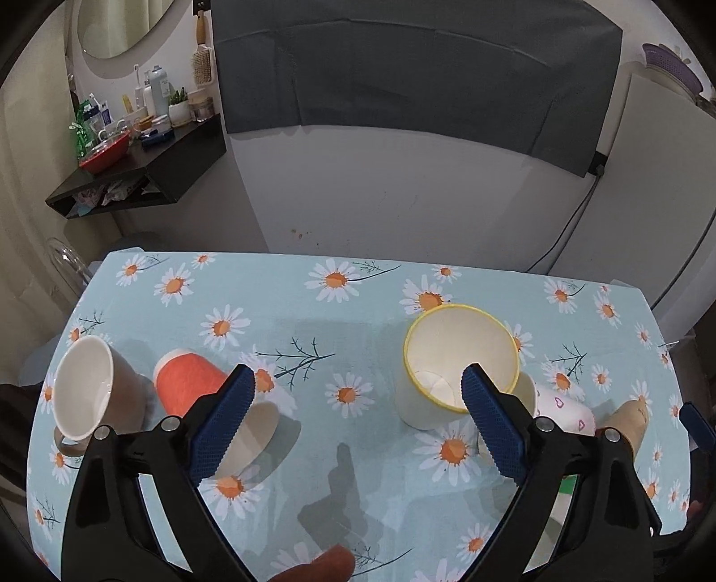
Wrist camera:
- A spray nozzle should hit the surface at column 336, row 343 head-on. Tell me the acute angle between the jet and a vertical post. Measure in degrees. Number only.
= 0
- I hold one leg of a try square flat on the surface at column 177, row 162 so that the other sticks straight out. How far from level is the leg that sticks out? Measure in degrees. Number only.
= 2
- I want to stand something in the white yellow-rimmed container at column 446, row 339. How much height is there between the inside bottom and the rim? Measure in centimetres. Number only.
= 8.6
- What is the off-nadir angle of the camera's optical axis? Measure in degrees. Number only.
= 40
